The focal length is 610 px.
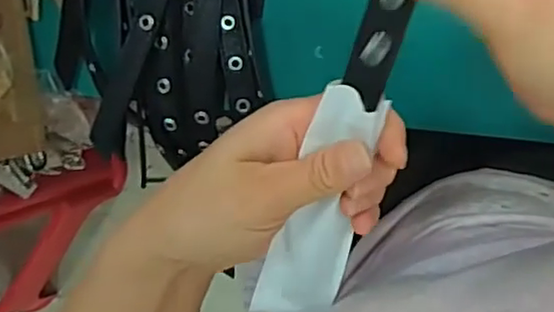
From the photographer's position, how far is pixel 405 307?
0.975 ft

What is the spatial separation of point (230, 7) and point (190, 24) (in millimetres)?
29

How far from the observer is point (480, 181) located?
1.539ft

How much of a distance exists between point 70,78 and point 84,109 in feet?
0.079

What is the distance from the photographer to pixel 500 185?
0.463 meters

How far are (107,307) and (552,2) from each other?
251 millimetres

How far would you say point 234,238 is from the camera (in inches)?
11.10

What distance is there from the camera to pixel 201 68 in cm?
44.7

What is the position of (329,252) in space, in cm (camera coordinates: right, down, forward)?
(2.9, 5.0, 32.3)

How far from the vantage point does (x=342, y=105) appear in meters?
0.272

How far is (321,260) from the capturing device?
0.327 m

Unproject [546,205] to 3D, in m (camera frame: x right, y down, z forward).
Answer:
(0.208, 0.039, 0.445)

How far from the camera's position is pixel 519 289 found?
0.284m

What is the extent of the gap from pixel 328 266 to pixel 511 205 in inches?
7.63

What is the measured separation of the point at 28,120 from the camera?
1.575ft

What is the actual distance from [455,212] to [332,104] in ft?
0.751

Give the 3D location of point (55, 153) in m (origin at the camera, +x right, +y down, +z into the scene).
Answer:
(-0.171, -0.003, 0.544)
